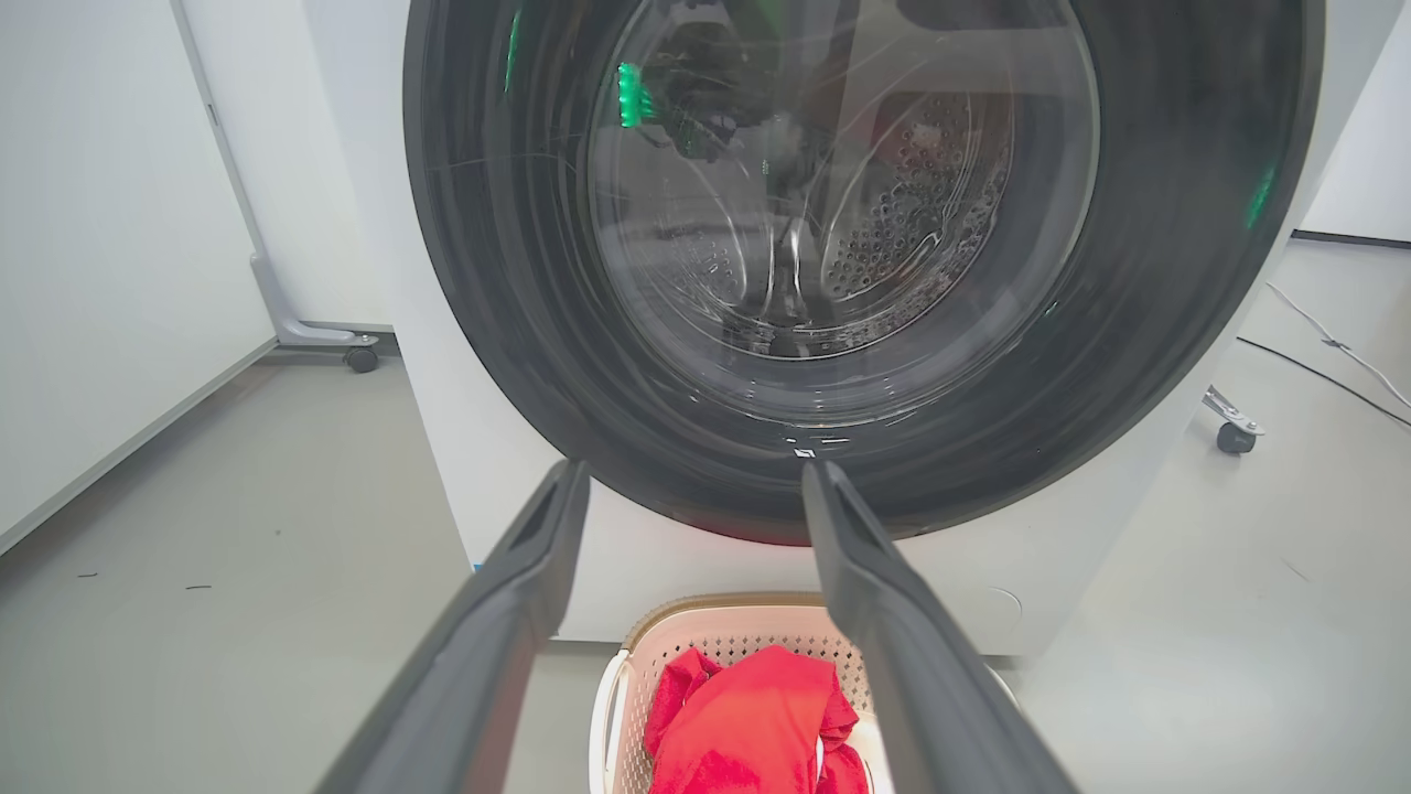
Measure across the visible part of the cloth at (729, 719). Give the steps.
Real span ≈ 17.4 cm
Endpoints: (648, 719), (857, 719)
Apparent span = 857 - 648 = 209 px
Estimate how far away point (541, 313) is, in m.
0.34
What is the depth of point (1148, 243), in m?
0.31
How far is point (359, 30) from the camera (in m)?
0.28
